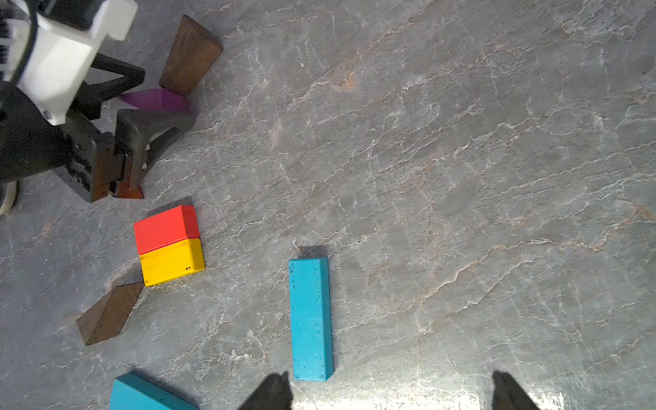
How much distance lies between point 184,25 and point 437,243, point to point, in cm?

27.9 centimetres.

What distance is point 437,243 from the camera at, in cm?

24.3 centimetres.

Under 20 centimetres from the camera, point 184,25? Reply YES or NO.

NO.

